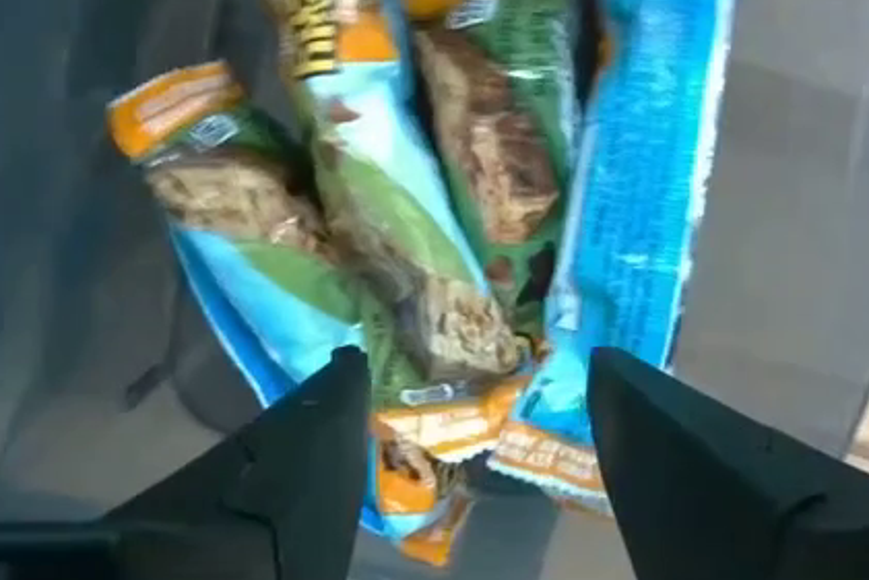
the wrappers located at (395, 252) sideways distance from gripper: 1.8 centimetres left
